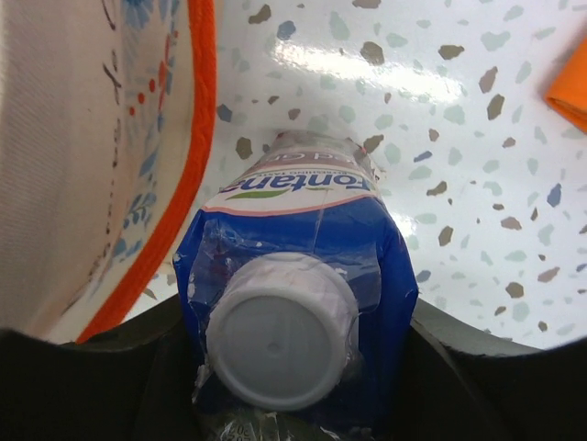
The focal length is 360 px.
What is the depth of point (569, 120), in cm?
30.3
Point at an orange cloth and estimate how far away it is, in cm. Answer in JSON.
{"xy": [565, 96], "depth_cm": 27.7}
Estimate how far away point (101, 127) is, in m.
0.12
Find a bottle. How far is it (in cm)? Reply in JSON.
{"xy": [296, 280], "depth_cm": 7.2}
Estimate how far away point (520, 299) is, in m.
0.37
